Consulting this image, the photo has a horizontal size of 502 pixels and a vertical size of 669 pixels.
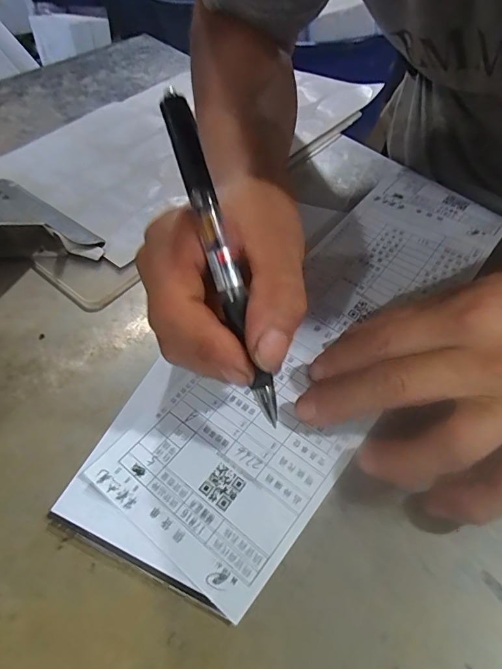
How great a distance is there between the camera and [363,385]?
7.16 inches

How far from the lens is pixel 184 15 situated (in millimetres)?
2103

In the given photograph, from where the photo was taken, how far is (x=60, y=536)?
0.603 feet

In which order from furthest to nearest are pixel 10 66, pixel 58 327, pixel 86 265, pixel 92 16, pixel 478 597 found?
pixel 92 16 > pixel 10 66 > pixel 86 265 > pixel 58 327 > pixel 478 597

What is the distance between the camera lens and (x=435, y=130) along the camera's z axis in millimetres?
481

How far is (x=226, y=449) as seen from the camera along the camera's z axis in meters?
0.200

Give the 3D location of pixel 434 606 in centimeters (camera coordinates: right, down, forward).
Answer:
(6.9, 10.2, 15.8)

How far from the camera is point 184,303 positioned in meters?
0.159

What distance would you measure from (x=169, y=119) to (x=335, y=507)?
0.177 metres

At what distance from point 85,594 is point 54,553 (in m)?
0.023

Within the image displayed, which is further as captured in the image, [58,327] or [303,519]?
[58,327]

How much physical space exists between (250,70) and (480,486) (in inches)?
11.30

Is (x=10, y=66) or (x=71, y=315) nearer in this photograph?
(x=71, y=315)

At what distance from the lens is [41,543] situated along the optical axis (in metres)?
0.183

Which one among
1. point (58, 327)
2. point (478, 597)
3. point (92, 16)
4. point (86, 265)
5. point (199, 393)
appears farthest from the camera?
point (92, 16)

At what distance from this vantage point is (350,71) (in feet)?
4.695

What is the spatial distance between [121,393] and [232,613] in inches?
4.65

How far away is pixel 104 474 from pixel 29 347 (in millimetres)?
103

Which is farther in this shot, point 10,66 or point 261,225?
point 10,66

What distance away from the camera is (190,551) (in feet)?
0.573

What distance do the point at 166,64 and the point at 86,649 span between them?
1.885 ft

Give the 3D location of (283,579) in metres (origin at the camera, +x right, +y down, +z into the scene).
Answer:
(0.013, 0.097, 0.166)

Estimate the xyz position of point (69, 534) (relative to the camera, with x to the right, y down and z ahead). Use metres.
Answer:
(-0.079, 0.087, 0.183)
